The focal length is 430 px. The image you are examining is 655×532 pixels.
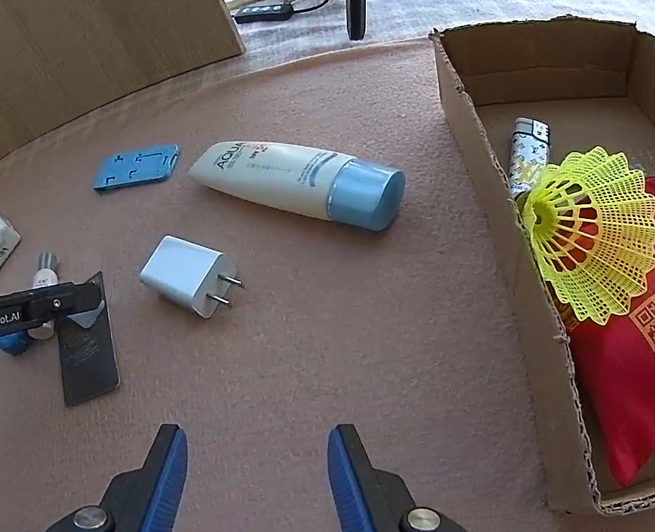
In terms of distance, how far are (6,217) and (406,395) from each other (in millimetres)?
431

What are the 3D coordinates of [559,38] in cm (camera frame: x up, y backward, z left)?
(15.3, -22.8, -15.8)

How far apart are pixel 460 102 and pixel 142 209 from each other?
234 mm

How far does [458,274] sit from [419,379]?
0.060 meters

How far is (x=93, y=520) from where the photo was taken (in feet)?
0.203

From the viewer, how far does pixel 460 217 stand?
0.782 feet

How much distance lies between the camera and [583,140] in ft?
0.793

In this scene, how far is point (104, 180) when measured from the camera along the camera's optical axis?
0.328 meters

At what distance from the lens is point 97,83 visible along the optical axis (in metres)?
0.398

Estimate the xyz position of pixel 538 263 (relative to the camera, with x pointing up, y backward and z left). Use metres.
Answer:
(0.003, -0.147, -0.078)

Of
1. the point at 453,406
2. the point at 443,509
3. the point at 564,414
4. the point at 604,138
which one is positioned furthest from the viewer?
the point at 604,138

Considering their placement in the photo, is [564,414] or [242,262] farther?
[242,262]

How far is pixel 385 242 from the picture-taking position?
0.241m

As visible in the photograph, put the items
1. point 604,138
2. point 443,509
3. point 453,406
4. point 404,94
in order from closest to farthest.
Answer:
1. point 443,509
2. point 453,406
3. point 604,138
4. point 404,94

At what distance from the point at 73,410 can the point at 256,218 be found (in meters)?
0.173

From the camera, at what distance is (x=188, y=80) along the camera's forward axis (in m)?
0.394

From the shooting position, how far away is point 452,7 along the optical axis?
36.3 cm

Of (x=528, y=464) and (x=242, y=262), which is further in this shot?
(x=242, y=262)

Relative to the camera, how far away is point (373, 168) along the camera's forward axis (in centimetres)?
23.5

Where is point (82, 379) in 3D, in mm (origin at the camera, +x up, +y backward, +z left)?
(-70, -238, 156)

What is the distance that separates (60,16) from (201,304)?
14.18 inches

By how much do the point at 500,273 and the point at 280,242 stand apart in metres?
0.127

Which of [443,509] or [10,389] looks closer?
[443,509]
